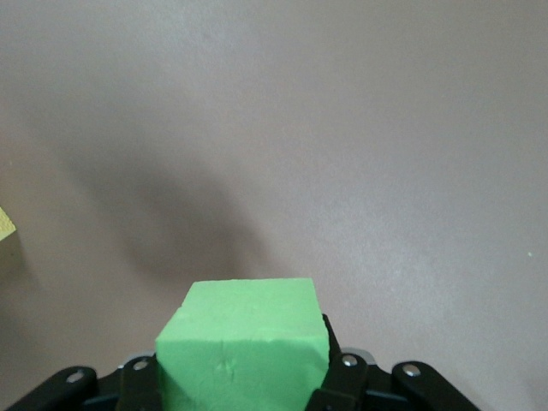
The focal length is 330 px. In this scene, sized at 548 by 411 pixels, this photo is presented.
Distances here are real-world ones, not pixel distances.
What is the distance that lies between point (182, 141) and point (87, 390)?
19.7cm

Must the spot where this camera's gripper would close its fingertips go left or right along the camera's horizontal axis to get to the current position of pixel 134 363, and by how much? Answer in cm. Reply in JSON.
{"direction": "left", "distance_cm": 3.8}

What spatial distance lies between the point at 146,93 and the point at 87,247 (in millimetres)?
132

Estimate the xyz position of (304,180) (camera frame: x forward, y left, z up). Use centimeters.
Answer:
(26.7, -2.3, 2.1)

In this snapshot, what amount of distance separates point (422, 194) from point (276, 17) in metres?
0.18

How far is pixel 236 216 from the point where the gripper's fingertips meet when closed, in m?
0.12

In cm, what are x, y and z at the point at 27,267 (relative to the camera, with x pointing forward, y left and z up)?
(26.6, 20.1, -4.9)

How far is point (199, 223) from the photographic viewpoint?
0.875 feet

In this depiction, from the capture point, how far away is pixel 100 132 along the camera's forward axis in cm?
26.3

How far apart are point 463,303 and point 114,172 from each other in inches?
11.94

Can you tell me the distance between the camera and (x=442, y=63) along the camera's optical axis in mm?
266

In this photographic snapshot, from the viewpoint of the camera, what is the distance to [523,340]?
0.27m

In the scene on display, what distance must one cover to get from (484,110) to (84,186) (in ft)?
1.08

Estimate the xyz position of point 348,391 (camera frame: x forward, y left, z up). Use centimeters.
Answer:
(9.3, -2.0, -5.2)

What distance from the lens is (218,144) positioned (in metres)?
0.27

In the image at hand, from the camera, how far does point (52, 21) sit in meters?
0.26

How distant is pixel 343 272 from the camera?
269mm

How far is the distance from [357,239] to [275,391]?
17.7cm

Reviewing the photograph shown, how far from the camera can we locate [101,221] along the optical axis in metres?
0.27

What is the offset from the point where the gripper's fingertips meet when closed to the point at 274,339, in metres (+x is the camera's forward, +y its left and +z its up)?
(-0.057, -0.010, 0.017)

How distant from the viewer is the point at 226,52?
0.26 m

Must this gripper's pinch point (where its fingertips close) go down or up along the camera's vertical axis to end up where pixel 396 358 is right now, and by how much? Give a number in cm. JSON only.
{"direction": "down", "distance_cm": 6.5}
